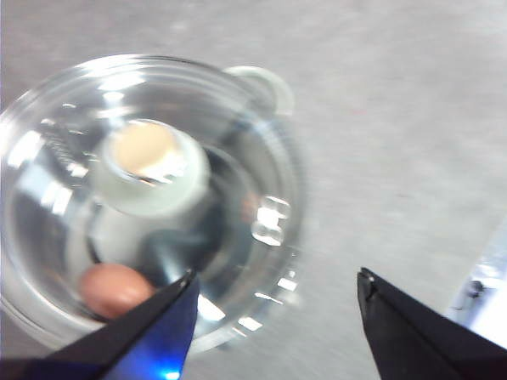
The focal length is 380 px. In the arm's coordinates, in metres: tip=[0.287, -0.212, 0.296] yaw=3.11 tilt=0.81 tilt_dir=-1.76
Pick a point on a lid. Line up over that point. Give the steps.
Lid: at (153, 187)
Spot straight below the gripper: (230, 352)
Offset right in the picture ~ -0.064 m
Offset up in the picture ~ 0.084 m
Picture right, in the arm's axes = (cos(yaw), sin(yaw)) = (cos(3.11), sin(3.11)) = (-1.000, 0.032)
Picture up, in the arm's axes = (-sin(yaw), cos(yaw)) = (-0.032, -1.000)
Move = offset right * picture right + offset up * picture up = -0.064 * (-1.000, 0.032) + 0.084 * (-0.032, -1.000) = (0.061, -0.086) m
Target = tip + move = (0.287, -0.212) + (0.061, -0.086) = (0.348, -0.298) m
Length of the move = sqrt(0.061**2 + (-0.086)**2) = 0.105 m
Lined up already (within 0.02 m)? 0.105 >= 0.02, so no
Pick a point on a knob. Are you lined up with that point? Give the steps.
Knob: at (149, 166)
Spot straight below the gripper: (230, 352)
Offset right in the picture ~ -0.065 m
Offset up in the picture ~ 0.091 m
Picture right, in the arm's axes = (cos(yaw), sin(yaw)) = (cos(3.11), sin(3.11)) = (-1.000, 0.032)
Picture up, in the arm's axes = (-sin(yaw), cos(yaw)) = (-0.032, -1.000)
Move = offset right * picture right + offset up * picture up = -0.065 * (-1.000, 0.032) + 0.091 * (-0.032, -1.000) = (0.062, -0.093) m
Target = tip + move = (0.287, -0.212) + (0.062, -0.093) = (0.349, -0.305) m
Length of the move = sqrt(0.062**2 + (-0.093)**2) = 0.112 m
Lined up (within 0.02 m)? 0.112 >= 0.02, so no
